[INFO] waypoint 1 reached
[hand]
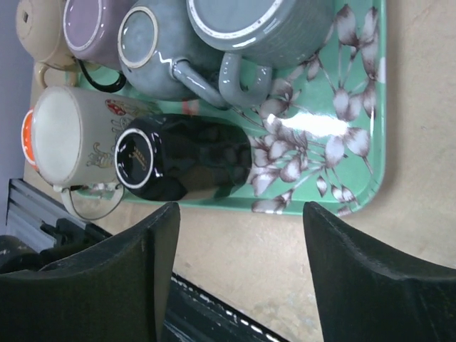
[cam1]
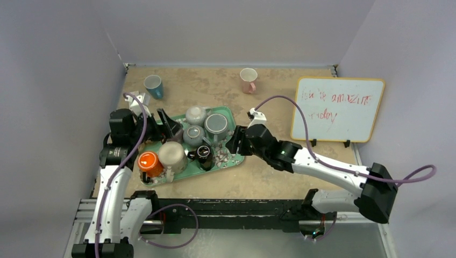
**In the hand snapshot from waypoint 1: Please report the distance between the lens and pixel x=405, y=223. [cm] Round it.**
roughly 24 cm

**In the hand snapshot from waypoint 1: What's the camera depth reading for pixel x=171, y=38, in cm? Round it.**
roughly 26 cm

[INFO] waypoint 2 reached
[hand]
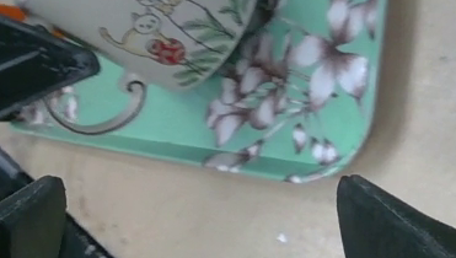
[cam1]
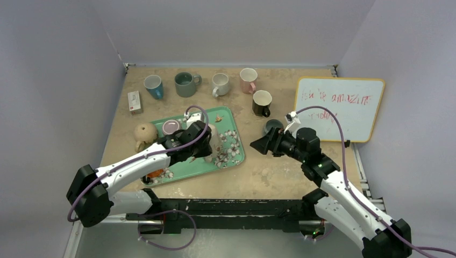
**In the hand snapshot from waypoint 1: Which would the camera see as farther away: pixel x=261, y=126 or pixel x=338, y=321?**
pixel x=261, y=126

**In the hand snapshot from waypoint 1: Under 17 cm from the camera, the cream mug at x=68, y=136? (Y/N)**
N

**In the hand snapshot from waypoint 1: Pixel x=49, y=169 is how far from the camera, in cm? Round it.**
roughly 32 cm

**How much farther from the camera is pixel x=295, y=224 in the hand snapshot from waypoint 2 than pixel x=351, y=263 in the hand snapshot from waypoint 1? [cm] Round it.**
24 cm

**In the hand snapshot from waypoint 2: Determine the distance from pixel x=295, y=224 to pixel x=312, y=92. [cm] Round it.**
roughly 8 cm

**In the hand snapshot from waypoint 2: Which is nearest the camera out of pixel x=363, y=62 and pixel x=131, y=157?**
pixel x=363, y=62

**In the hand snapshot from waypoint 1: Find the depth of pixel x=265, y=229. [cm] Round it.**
roughly 31 cm

